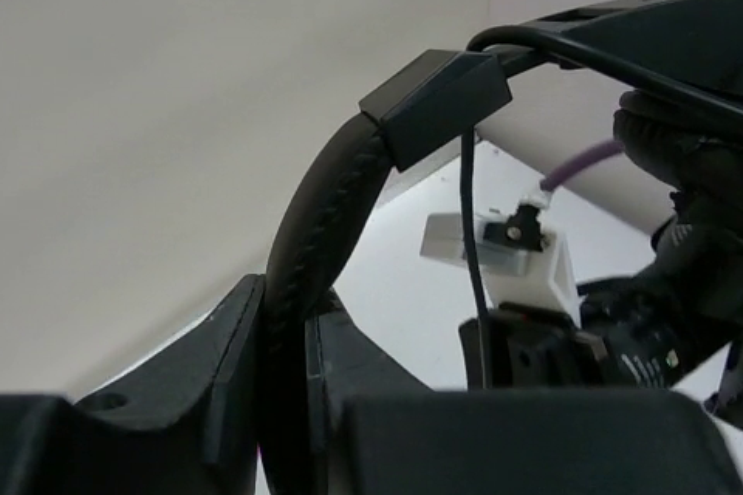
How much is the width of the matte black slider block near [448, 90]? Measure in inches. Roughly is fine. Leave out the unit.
1
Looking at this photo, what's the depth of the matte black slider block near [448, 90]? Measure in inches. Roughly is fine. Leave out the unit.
5
